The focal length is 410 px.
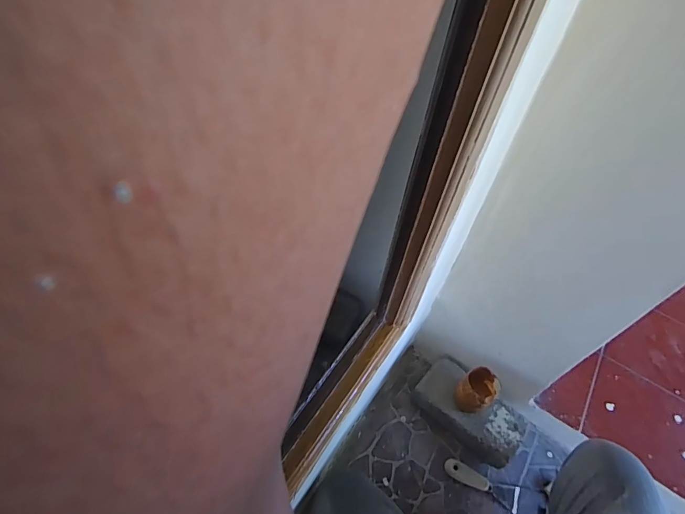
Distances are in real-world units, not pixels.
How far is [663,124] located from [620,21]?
0.11 metres

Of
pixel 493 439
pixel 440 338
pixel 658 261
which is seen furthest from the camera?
pixel 440 338

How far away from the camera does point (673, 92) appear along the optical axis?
374 mm

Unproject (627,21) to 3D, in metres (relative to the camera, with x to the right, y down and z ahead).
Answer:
(0.251, -0.208, 0.358)

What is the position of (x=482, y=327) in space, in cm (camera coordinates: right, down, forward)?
(25.6, 12.8, 74.0)

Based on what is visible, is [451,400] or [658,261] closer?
[658,261]

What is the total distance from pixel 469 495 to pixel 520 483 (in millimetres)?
103

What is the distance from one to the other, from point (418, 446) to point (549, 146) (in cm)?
59.8

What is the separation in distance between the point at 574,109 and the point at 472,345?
1.592 feet

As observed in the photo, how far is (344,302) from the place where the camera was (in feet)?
3.04

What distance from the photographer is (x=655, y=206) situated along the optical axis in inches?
17.84

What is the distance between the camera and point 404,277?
0.49 meters

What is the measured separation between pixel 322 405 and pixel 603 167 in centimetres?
42.9

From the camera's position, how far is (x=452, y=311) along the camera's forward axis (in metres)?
0.76

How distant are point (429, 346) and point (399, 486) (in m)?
0.28

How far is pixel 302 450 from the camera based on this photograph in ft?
1.54

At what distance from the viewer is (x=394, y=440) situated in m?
0.79

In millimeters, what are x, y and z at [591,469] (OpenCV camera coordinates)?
(371, 316, 605)

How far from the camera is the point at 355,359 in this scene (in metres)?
0.54

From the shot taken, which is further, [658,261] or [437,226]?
[658,261]

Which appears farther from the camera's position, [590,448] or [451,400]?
[451,400]

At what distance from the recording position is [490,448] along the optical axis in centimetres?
74.4

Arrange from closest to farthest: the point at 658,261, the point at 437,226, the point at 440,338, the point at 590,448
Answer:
the point at 437,226 → the point at 658,261 → the point at 590,448 → the point at 440,338
